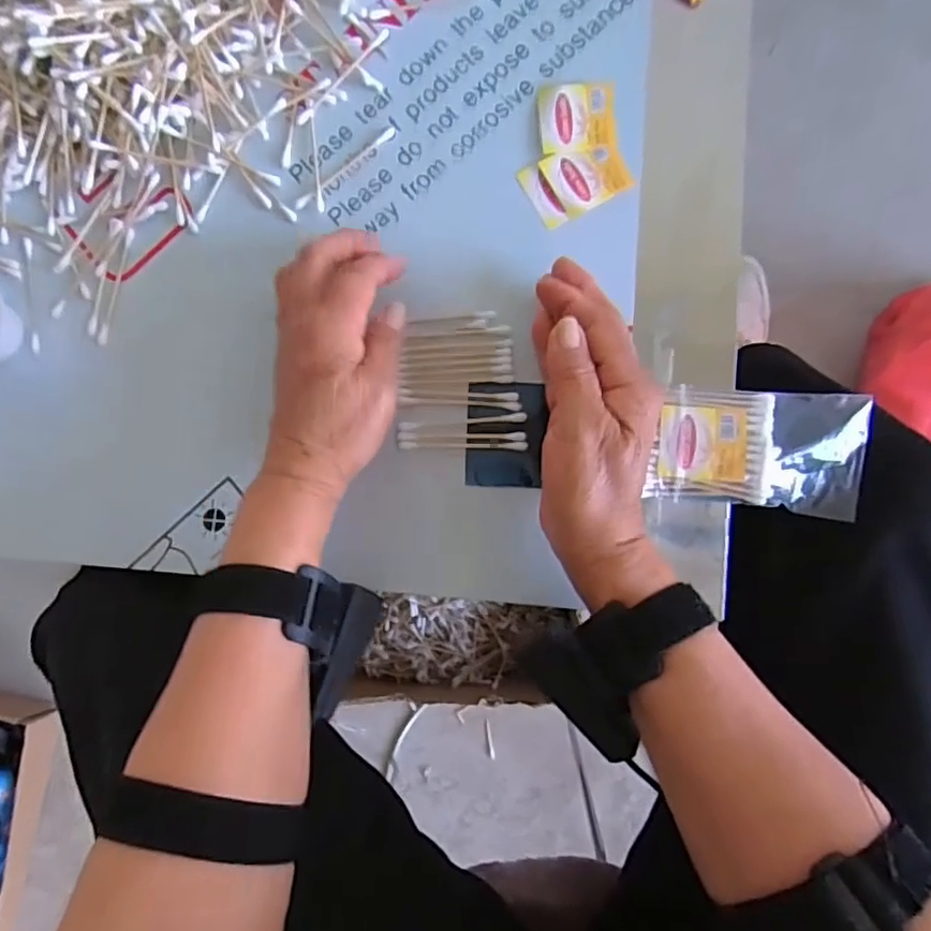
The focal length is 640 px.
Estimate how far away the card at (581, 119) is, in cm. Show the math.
Endpoints: (537, 119), (615, 119)
True size ~ 4.5 cm
Apparent size = 615 - 537 = 78 px
Depth = focal length * true size / apparent size = 640 * 4.5 / 78 = 36.9 cm
